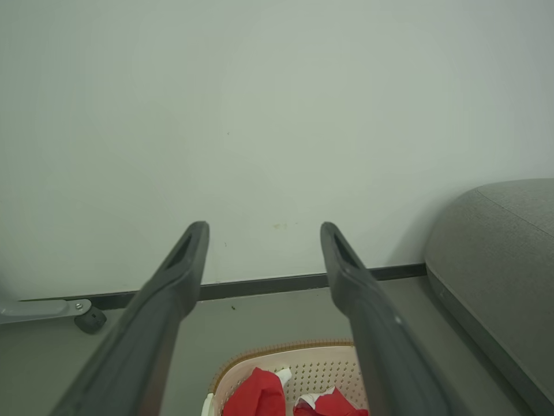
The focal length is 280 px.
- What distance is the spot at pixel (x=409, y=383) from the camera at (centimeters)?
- Approximately 5.8 centimeters
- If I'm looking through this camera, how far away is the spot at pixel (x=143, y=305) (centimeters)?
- Approximately 6.9 centimeters
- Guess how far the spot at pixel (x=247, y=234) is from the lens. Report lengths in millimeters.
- Approximately 613 millimeters
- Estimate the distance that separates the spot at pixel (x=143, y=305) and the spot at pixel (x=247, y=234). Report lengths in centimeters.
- Approximately 54.6 centimeters
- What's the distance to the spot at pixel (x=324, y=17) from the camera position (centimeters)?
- Approximately 44.8 centimeters
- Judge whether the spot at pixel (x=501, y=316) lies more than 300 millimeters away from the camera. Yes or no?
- Yes
